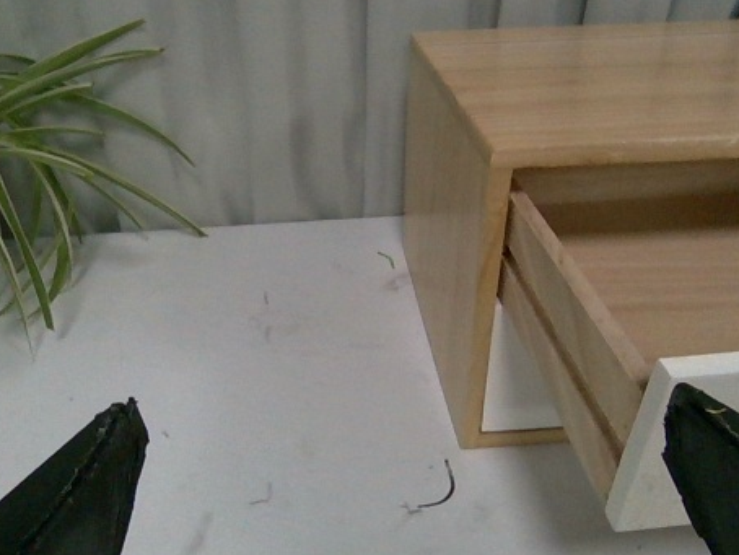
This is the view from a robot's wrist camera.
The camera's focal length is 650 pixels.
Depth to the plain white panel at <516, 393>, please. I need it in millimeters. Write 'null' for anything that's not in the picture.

roughly 396mm

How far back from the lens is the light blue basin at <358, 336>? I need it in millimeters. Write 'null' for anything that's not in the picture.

null

